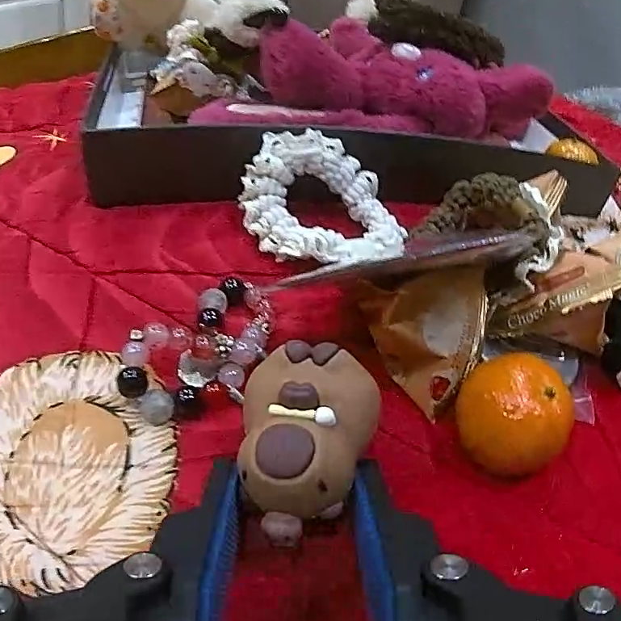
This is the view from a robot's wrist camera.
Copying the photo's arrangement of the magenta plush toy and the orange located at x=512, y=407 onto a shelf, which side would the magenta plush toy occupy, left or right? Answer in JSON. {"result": "left"}
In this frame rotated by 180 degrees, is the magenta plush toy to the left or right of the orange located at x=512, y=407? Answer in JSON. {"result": "right"}
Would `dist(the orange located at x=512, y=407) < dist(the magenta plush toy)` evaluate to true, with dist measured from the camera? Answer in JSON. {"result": "yes"}
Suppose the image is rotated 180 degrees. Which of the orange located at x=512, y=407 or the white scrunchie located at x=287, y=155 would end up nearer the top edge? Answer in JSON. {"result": "the orange"}
